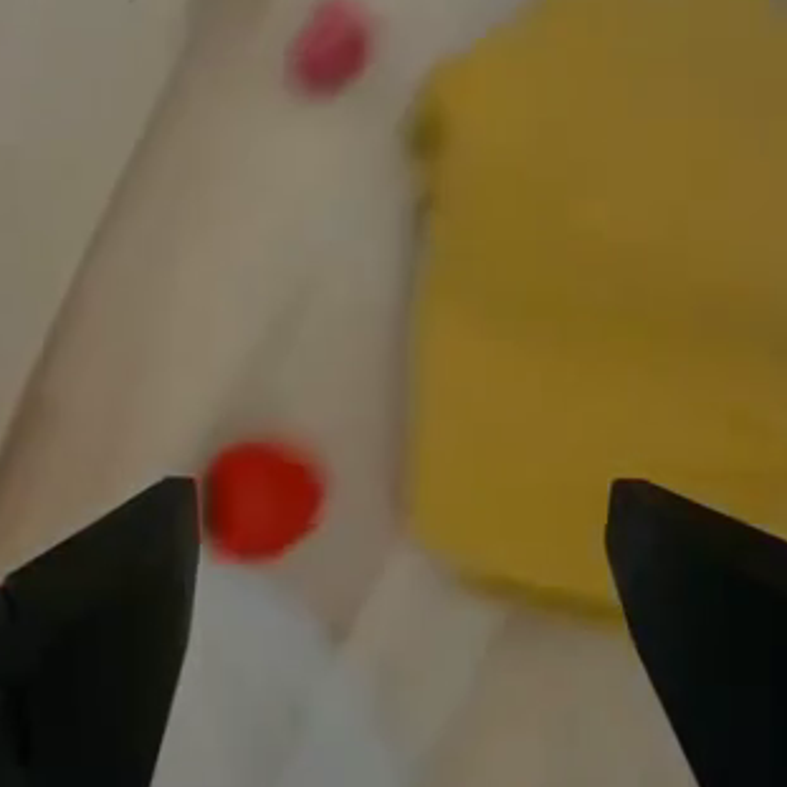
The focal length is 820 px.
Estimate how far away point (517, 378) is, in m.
0.260
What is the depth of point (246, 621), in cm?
28.9
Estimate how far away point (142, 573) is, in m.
0.083
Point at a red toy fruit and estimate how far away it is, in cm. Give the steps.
Pixel: (264, 484)
Endpoints: (264, 441), (264, 560)
Span in the image = 560 - 441 = 119 px
Real span ≈ 3.9 cm
Distance = focal length × real span / span in the image = 820 × 3.9 / 119 = 26.9 cm
